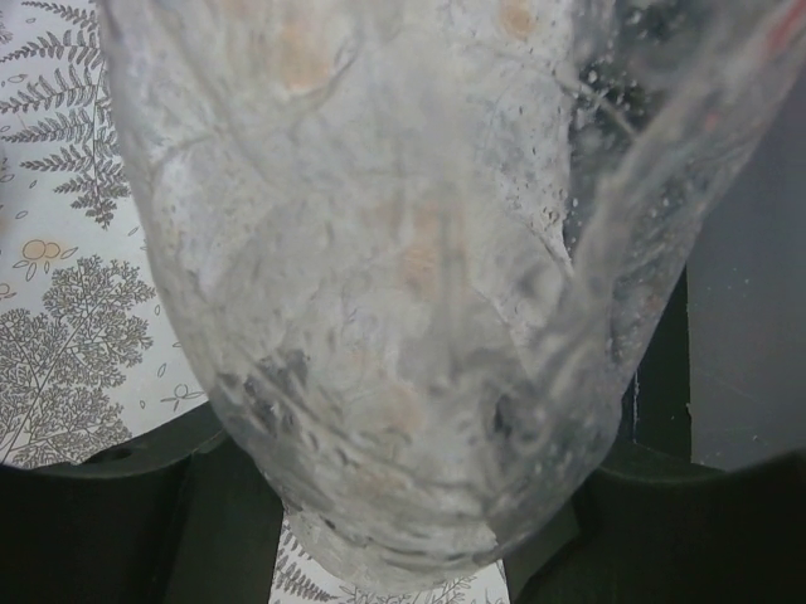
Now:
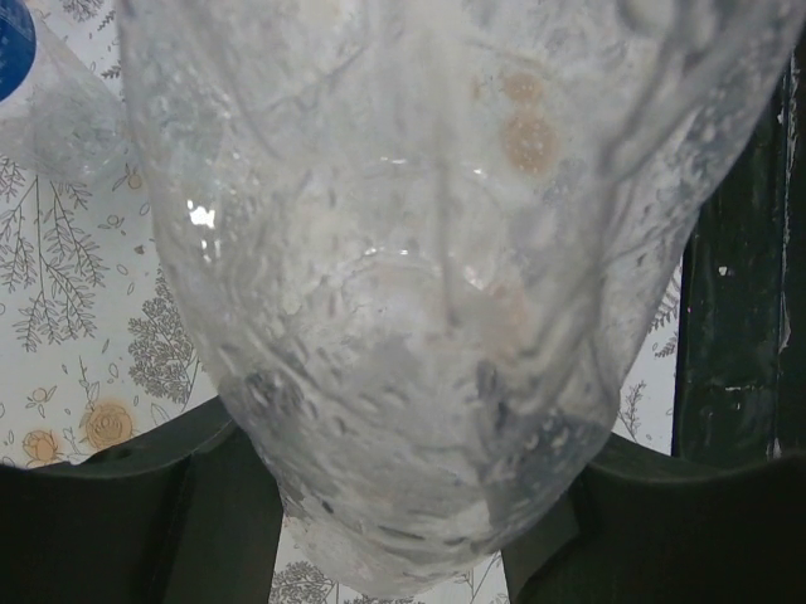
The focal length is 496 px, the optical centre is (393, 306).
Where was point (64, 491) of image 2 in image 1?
on the gripper
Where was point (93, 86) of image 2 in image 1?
out of view
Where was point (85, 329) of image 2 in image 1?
out of view
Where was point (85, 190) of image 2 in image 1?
out of view
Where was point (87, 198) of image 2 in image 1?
out of view
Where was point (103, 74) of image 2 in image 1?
out of view
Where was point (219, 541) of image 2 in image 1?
on the gripper
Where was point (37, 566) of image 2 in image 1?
on the gripper
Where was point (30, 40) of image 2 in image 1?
out of view
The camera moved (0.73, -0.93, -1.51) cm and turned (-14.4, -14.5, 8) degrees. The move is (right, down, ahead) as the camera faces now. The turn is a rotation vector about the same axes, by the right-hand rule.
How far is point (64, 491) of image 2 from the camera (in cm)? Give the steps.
Match in image 1: it moves with the camera, so can't triangulate
Depth by eye ≈ 4.7 cm
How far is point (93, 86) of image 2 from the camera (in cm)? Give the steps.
Match in image 1: out of view, so can't triangulate
Depth by eye ≈ 26.0 cm
